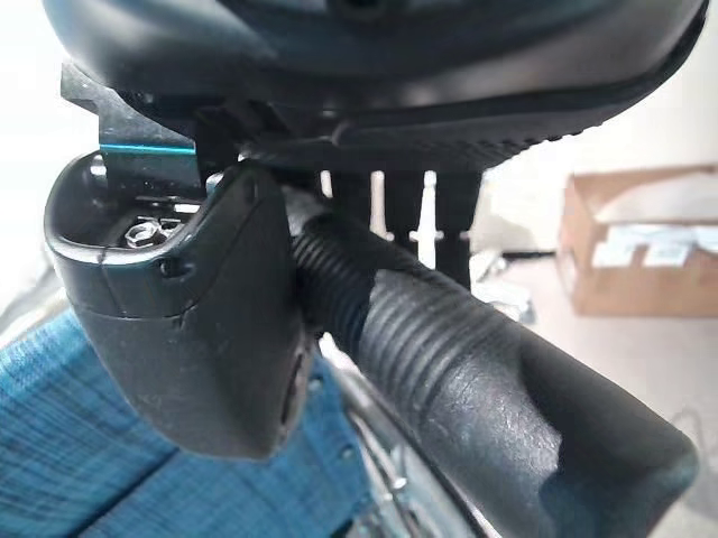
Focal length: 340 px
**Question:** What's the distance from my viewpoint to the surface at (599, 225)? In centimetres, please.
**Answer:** 73.6

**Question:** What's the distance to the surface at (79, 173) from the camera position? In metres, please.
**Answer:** 0.060

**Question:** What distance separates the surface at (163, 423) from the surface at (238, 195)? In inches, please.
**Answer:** 2.1

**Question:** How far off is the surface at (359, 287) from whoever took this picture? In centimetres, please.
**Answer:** 7.8

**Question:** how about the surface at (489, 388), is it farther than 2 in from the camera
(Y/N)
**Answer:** Y

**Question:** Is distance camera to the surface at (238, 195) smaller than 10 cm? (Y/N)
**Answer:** Y

